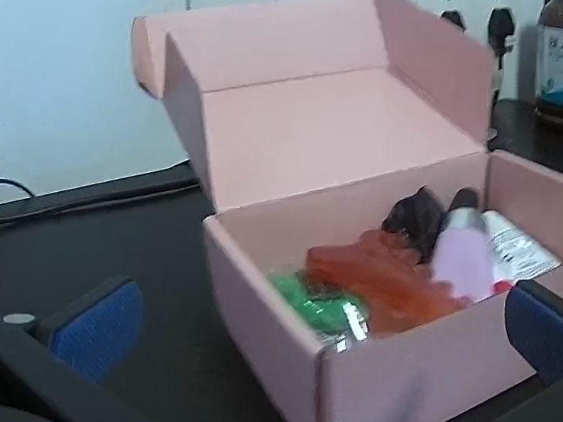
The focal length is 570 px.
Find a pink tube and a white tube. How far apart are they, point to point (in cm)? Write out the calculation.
Pink tube: pixel (460, 265), depth ~ 27.0 cm
White tube: pixel (516, 251), depth ~ 29.1 cm
Offset across the image ~ 3.7 cm
Depth offset = 29.1 - 27.0 = 2.1 cm
Straight-line distance = sqrt(offset across the image**2 + depth offset**2) = sqrt(3.7**2 + 2.1**2) = 4.3 cm
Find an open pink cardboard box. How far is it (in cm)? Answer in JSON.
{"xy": [398, 369], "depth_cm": 17.7}
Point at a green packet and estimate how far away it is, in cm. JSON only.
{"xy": [317, 306], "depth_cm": 24.1}
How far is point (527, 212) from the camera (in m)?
0.307
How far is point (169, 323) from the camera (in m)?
0.279
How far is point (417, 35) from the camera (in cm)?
37.9
